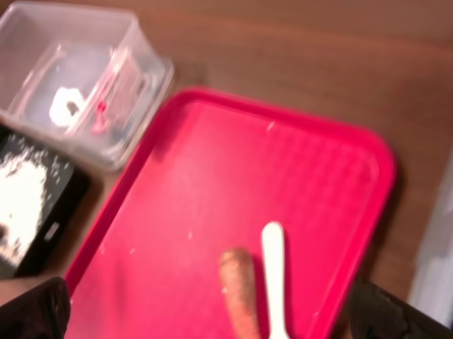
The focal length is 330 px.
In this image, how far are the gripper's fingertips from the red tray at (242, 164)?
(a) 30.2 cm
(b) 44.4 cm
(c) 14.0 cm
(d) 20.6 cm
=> a
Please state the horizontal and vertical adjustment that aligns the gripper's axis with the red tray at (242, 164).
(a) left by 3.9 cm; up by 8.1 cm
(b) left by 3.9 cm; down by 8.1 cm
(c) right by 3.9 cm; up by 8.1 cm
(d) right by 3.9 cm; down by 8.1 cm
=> d
